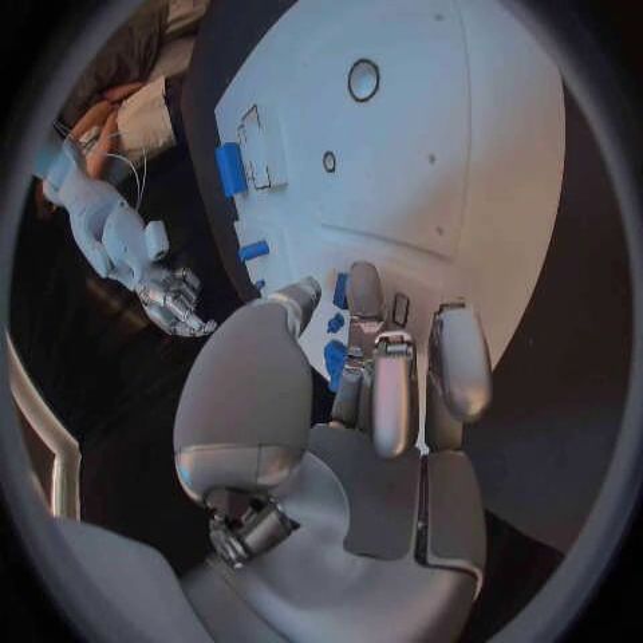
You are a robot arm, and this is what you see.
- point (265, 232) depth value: 22.7 centimeters
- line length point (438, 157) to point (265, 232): 21.2 centimeters
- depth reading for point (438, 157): 6.4 centimeters
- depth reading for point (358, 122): 8.2 centimeters
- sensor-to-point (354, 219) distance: 11.9 centimeters
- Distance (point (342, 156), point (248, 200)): 18.9 centimeters
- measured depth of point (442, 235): 8.1 centimeters
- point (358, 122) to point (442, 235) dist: 7.1 centimeters
